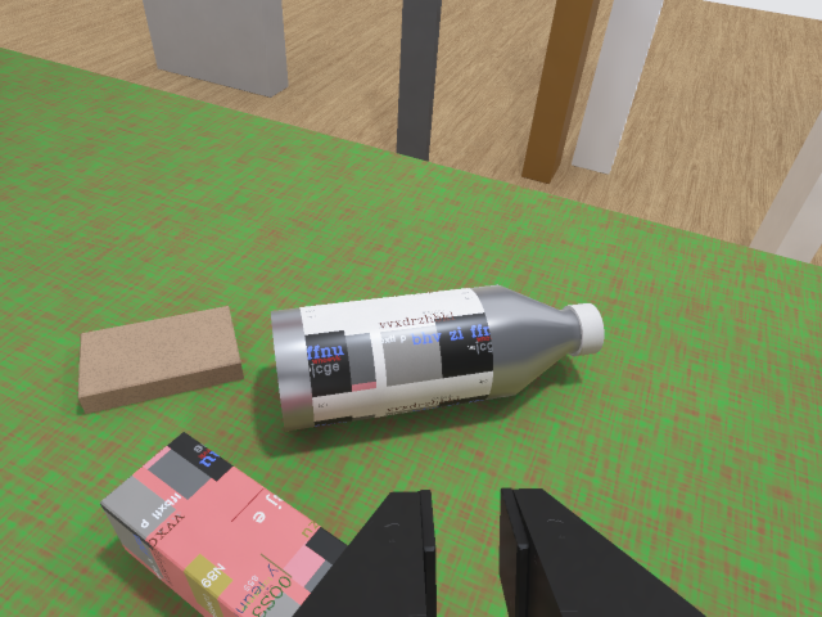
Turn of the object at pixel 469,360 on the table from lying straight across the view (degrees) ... 14
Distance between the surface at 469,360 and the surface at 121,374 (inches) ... 8
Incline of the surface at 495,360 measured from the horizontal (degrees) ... 61
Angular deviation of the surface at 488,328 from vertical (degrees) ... 60
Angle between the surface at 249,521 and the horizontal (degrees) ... 0
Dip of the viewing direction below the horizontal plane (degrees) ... 42
